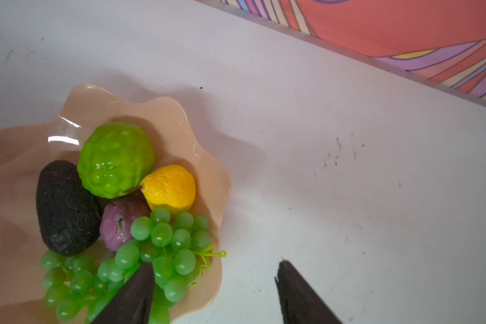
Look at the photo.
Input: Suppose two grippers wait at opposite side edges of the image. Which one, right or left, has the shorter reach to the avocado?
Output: left
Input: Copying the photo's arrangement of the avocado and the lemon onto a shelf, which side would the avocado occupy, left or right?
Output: left
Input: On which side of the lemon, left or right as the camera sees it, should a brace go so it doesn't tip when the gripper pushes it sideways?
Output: left
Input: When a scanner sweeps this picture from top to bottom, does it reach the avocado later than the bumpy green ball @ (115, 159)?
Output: yes
